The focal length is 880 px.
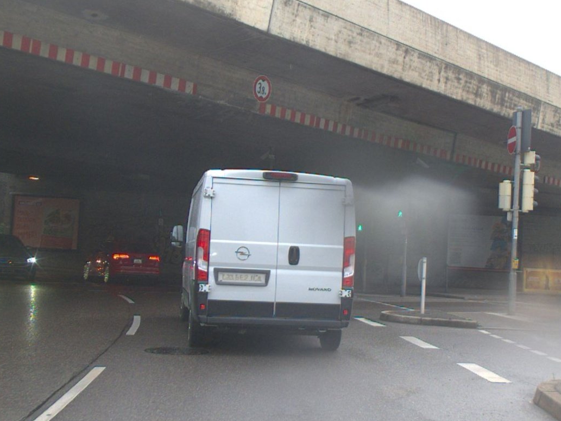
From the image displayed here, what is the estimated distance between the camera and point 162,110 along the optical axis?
847 inches

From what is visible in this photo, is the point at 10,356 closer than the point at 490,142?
Yes

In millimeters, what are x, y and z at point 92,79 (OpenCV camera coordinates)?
(-3864, -2567, 18276)

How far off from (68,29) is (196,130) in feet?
27.0

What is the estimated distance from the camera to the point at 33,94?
829 inches

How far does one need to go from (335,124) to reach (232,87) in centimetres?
366

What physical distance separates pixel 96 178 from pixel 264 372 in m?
36.2

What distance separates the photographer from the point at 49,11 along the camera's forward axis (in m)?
16.5

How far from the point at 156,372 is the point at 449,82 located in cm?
1449

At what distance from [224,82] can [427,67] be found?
5.02m

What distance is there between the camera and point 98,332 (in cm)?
1265

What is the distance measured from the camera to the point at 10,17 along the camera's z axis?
16.0 meters

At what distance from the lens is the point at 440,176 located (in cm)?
3231

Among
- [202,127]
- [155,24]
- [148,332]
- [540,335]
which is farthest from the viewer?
[202,127]

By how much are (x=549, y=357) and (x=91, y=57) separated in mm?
10325

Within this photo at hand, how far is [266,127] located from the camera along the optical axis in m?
23.1

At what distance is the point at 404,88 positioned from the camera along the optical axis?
72.4 ft

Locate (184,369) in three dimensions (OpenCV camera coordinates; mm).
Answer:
(-1085, 1723, 9994)

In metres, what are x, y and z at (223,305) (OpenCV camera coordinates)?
(-0.67, 1.07, 10.40)

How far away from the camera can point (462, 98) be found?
22394mm

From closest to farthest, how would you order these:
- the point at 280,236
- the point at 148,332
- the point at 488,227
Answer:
the point at 280,236
the point at 148,332
the point at 488,227

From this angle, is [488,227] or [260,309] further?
[488,227]

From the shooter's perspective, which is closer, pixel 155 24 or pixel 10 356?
pixel 10 356
